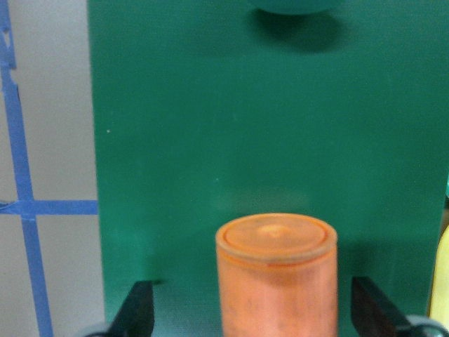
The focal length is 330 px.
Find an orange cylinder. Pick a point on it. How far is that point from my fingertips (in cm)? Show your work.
Where the fingertips would meet: pixel (249, 286), depth ≈ 16.0 cm
Orange cylinder: pixel (276, 274), depth ≈ 12.2 cm
Ahead = object depth - fingertip depth = 12.2 - 16.0 = -3.8 cm
Right of the fingertips ≈ 0.7 cm
Down from the fingertips ≈ -1.8 cm
Total distance = √(ahead² + right² + down²) = √((-3.8)² + 0.7² + (-1.8)²) = 4.3 cm
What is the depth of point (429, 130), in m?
0.133
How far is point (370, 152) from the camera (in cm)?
13.5
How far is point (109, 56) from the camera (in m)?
0.128
